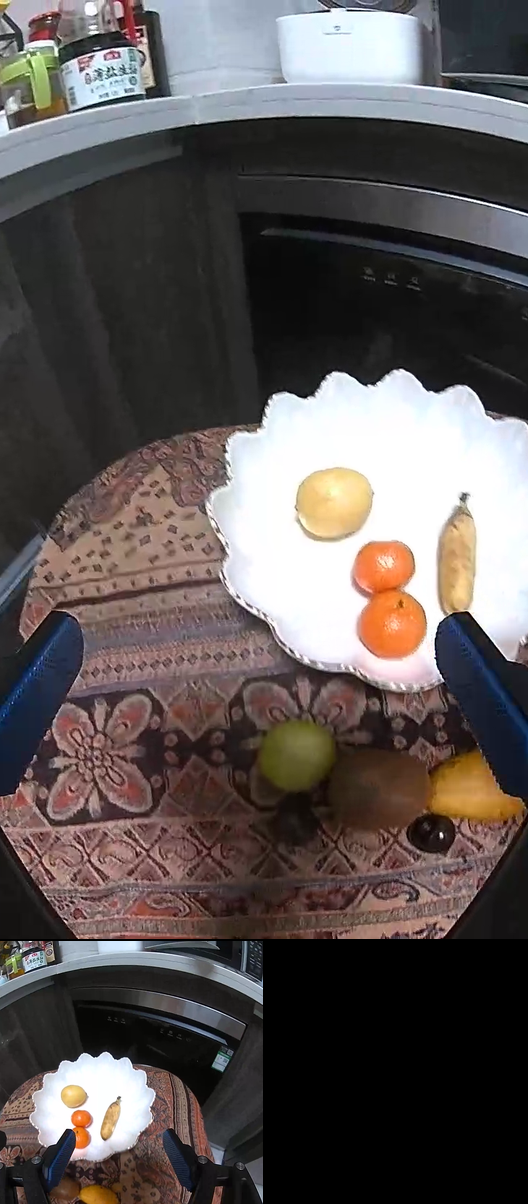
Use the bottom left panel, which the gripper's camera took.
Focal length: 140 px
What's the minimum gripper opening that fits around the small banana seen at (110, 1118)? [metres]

I'd estimate 0.033 metres.

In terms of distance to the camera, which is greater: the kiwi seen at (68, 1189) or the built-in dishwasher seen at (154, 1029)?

The built-in dishwasher lies farther out.

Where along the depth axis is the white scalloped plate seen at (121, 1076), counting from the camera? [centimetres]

About 37.0 centimetres from the camera.

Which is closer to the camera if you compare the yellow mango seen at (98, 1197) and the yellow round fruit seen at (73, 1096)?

Pretty sure it's the yellow mango.

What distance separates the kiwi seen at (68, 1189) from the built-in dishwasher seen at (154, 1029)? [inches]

Best guess: 18.2 inches.

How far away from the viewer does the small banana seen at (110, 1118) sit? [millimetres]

Looks like 306 millimetres.

